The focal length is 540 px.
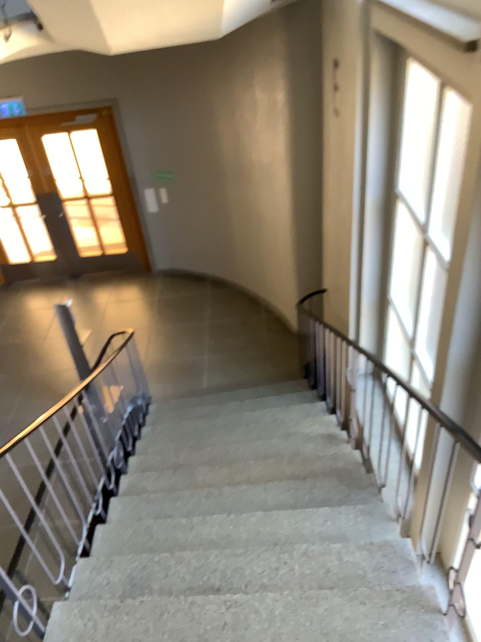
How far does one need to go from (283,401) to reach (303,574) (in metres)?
2.49

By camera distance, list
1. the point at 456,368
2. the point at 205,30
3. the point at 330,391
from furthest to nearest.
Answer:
the point at 330,391, the point at 205,30, the point at 456,368

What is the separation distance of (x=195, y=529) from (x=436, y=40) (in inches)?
101

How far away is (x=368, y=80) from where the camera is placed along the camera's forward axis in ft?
10.7

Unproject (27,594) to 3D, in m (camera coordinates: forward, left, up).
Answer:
(2.18, 0.86, -1.13)

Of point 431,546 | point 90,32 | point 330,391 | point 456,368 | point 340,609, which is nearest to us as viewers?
point 340,609

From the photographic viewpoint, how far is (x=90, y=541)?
2807 millimetres

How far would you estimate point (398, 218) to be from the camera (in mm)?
3842

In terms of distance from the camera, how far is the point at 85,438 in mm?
3102

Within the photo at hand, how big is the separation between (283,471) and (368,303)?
1.47 metres

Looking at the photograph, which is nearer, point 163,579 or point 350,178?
point 163,579

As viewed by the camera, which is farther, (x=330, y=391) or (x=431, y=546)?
(x=330, y=391)

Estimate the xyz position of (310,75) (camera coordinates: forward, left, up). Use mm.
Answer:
(4352, -575, 1924)

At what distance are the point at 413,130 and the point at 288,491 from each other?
2373 millimetres

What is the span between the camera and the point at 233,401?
5.00m

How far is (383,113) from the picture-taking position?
3357 millimetres

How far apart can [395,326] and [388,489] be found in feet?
5.10

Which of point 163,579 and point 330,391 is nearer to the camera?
point 163,579

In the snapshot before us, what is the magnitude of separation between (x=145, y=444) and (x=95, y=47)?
2.92 metres

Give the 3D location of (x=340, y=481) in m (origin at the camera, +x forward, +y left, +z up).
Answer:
(3.29, -0.62, -1.02)

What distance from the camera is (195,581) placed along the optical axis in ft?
8.01

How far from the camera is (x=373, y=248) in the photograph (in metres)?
3.90

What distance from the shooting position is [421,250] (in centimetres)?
386
